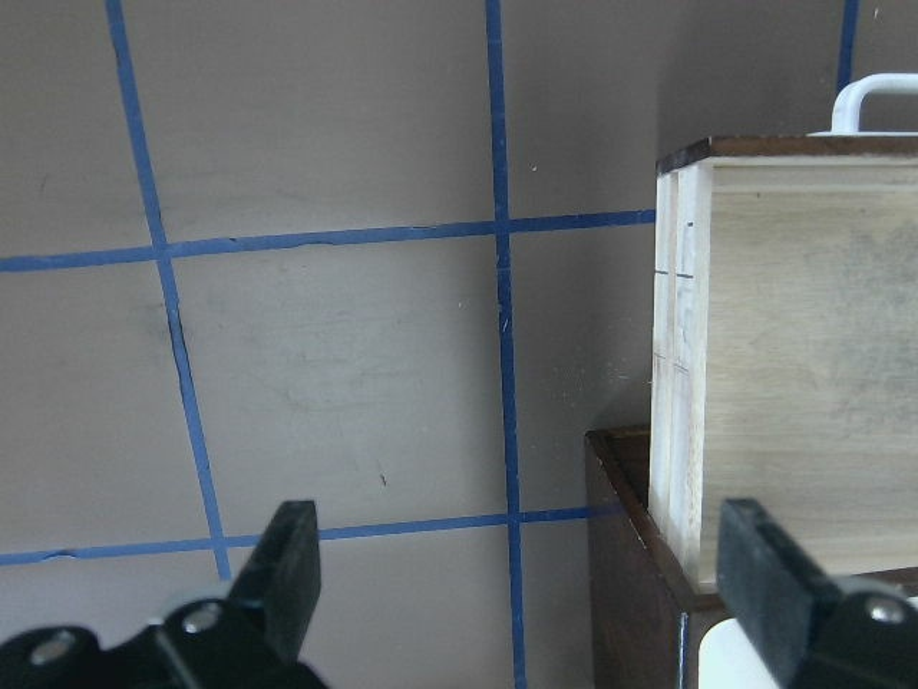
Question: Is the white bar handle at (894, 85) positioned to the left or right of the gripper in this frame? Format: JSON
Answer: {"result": "right"}

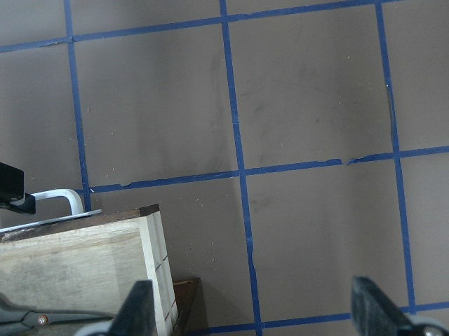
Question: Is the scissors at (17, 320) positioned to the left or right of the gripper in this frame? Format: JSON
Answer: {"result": "left"}

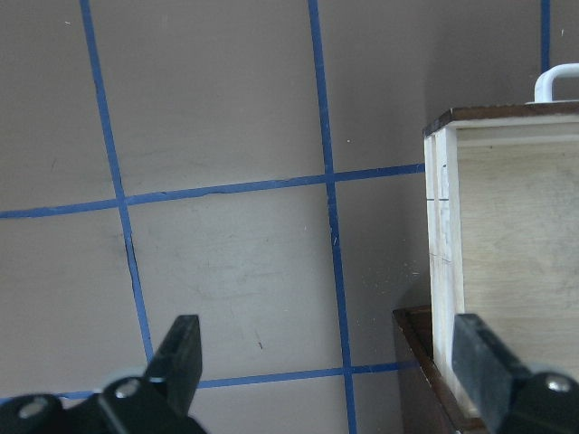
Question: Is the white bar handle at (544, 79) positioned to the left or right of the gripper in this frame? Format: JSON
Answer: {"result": "right"}

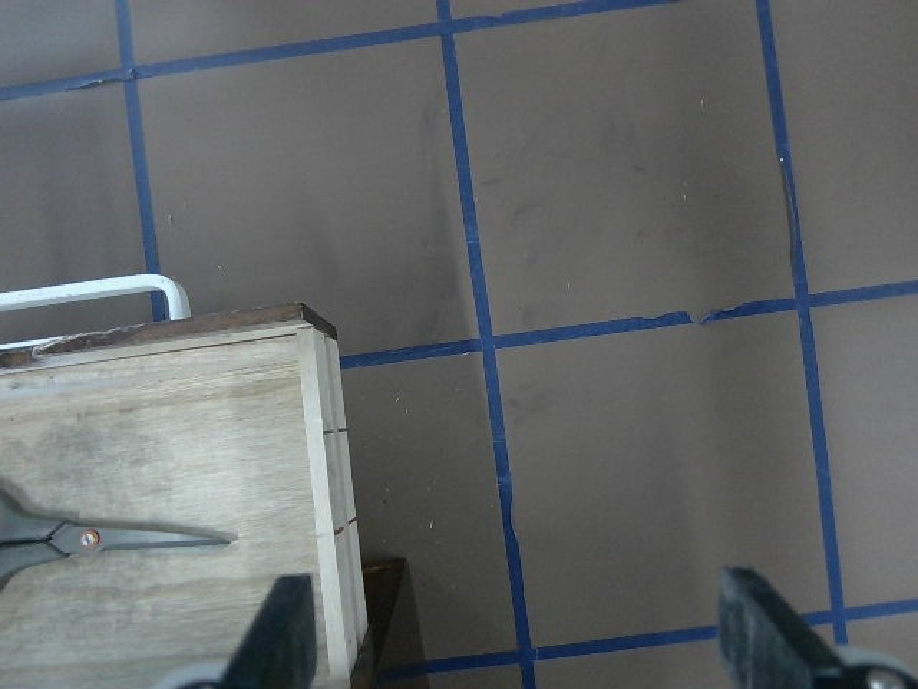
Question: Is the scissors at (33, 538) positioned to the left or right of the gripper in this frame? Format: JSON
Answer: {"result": "left"}

